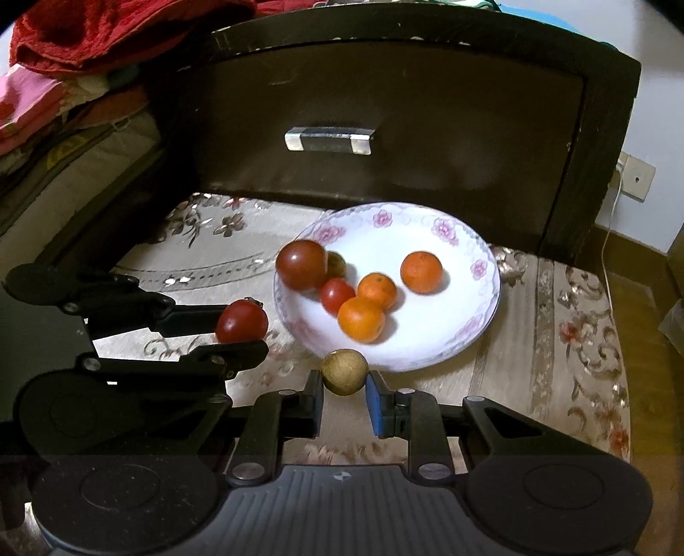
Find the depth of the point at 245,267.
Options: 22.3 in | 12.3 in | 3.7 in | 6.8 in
12.3 in

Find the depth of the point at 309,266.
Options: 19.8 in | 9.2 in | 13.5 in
9.2 in

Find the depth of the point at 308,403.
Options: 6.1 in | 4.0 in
4.0 in

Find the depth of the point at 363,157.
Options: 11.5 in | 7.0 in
11.5 in

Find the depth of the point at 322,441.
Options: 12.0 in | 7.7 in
7.7 in

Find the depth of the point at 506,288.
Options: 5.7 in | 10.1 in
10.1 in

